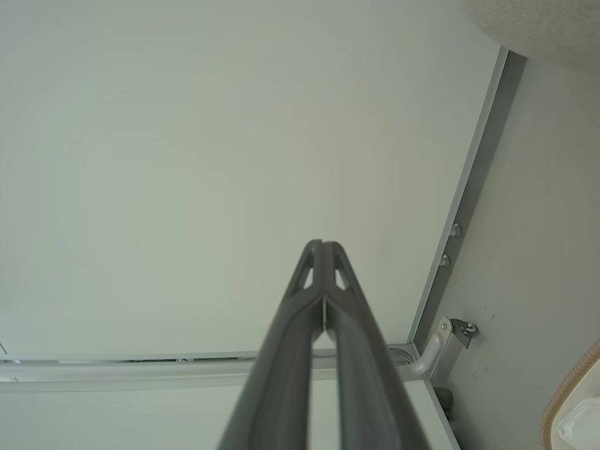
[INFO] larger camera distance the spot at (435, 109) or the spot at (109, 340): The spot at (109, 340)
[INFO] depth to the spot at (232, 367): 86.3 cm
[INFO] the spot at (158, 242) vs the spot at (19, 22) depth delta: 21.5 cm
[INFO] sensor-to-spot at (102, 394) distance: 73.9 cm
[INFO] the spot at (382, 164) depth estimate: 66.5 cm
